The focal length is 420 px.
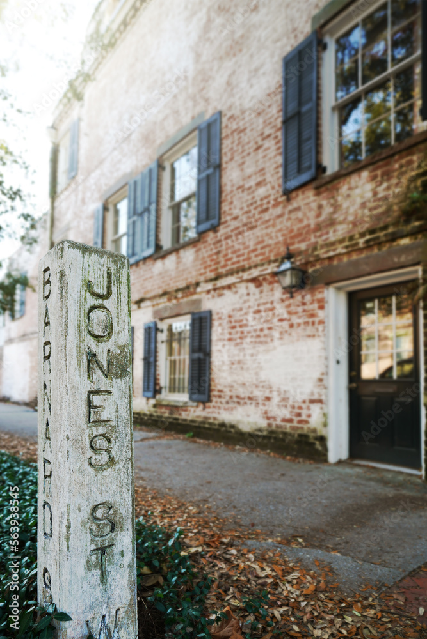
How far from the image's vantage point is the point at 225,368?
20.5 feet

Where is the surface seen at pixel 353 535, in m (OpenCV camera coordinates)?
(0.91, 1.41, 2.72)

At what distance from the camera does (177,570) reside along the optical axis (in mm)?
2135

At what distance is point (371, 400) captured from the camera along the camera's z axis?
15.2 feet

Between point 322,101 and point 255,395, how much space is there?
12.6ft

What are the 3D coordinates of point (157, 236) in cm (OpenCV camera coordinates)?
(-108, -159, 802)

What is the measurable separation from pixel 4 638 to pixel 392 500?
288 centimetres

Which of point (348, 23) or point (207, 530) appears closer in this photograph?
point (207, 530)

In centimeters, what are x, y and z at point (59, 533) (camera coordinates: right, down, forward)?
(-55, 76, 148)

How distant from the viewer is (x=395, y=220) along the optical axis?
4.26 m

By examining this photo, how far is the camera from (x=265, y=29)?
5887 mm

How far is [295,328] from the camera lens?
518 cm

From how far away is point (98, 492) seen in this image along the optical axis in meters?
1.54

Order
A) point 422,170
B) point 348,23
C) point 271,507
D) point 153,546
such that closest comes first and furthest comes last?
point 153,546 → point 271,507 → point 422,170 → point 348,23

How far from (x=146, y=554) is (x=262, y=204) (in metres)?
4.71

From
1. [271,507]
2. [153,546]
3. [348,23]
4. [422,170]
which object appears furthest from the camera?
[348,23]

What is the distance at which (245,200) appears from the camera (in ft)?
20.0

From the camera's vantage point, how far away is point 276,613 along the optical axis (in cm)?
190

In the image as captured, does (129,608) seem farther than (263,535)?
No

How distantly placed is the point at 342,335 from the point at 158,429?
4144 millimetres

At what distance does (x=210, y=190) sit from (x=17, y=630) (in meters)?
6.17

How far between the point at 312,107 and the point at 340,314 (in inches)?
102

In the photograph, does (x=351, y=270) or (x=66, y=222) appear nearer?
(x=351, y=270)
